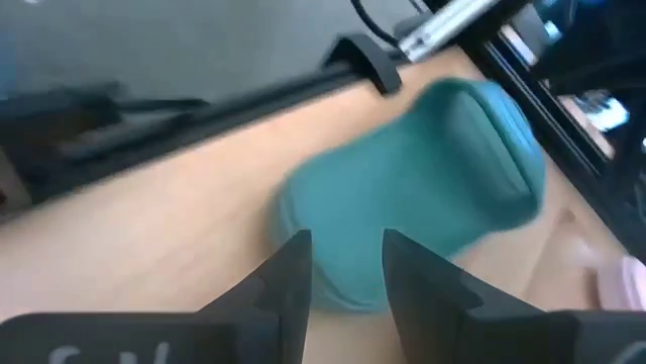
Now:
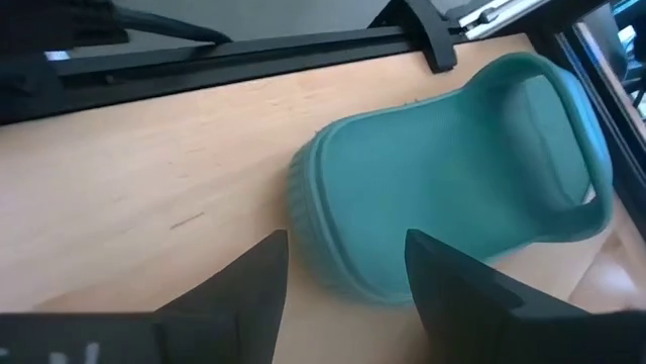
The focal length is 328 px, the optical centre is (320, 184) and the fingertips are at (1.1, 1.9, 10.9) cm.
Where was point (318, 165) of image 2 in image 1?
[293, 200]
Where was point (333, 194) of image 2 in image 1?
[309, 222]
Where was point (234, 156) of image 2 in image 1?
[220, 202]
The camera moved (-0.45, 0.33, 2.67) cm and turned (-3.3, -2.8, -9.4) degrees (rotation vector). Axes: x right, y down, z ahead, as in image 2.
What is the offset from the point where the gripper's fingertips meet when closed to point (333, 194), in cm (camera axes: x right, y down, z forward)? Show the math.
In image 1: (309, 222)
Lens distortion: small
With the camera's turn undone = (309, 222) rotated by (3.3, 2.8, 9.4) degrees = (320, 202)
Parallax in x = 320 - 333 = -13 px
Pixels from centre = 320 - 320 = 0 px
Depth = (focal length × move right - pixels from centre × move ahead) / parallax = (328 × (-0.45) - 0 × 2.67) / (-13) = (-147.6 - 0) / (-13) = -147.6 / (-13) = 11.4 cm
Right of the camera = (x - centre x) × depth / focal length = (333 - 320) × 11.4 / 328 = 0.5 cm
Down from the camera = (y - centre y) × depth / focal length = (194 - 184) × 11.4 / 328 = 0.3 cm
From the fingertips = (right, down, depth) - fingertips = (0.5, 0.3, 11.4) - (1.1, 1.9, 10.9) = (-0.6, -1.6, 0.5) cm
Is that point where the fingertips would close? maybe
